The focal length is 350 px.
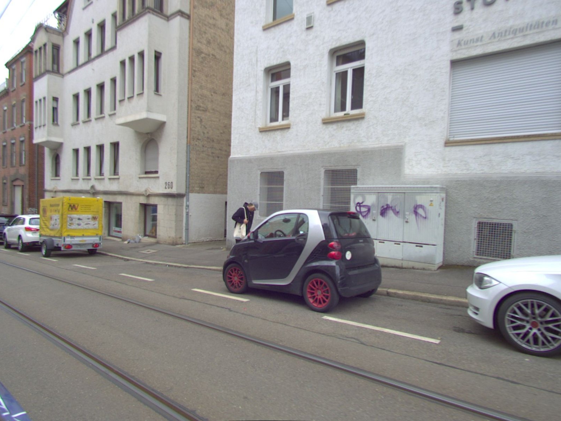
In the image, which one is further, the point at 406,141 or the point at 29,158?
the point at 29,158

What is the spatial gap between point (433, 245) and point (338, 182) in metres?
3.08

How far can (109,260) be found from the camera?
12005 millimetres

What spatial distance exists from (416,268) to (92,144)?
18412mm

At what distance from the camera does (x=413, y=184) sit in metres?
7.91

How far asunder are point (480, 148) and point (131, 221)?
14.6 meters

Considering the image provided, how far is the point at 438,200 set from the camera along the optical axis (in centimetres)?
729

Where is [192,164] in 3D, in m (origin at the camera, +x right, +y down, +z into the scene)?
(-3.76, -1.89, 14.75)

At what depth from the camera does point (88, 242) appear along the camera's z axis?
12.7 meters

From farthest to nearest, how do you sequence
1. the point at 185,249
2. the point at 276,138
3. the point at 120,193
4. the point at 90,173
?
the point at 90,173, the point at 120,193, the point at 185,249, the point at 276,138

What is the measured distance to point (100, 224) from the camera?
512 inches

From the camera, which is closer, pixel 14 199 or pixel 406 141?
pixel 406 141

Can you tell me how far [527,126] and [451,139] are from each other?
1.32 meters

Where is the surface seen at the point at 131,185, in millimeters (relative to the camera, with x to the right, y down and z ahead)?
(-7112, -1148, 16429)

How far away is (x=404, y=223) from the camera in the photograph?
304 inches

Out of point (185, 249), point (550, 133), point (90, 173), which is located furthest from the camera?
point (90, 173)

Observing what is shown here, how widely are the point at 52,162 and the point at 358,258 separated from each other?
81.9 ft

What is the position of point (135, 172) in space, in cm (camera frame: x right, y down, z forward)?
(-683, -173, 1621)

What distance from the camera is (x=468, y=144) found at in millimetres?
7467

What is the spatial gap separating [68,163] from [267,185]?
1641 cm

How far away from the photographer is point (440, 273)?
23.6ft

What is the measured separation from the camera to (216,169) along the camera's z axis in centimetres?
1582

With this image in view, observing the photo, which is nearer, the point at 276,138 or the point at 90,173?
the point at 276,138
